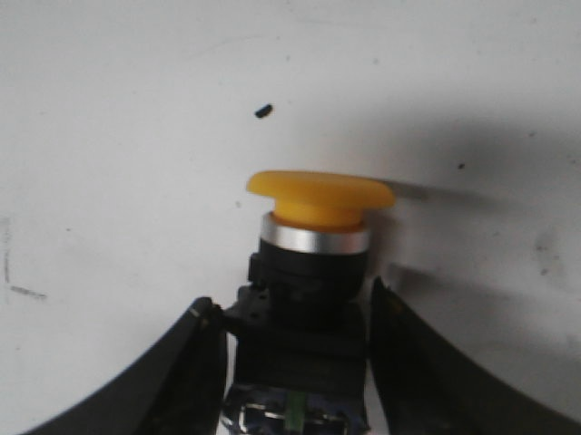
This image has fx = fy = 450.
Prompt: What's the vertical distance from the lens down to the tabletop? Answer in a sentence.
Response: It's 13.6 cm up.

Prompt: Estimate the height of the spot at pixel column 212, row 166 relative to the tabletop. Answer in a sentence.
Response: It's 0.0 cm up.

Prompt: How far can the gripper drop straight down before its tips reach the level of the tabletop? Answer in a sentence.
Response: The drop is 2.6 cm.

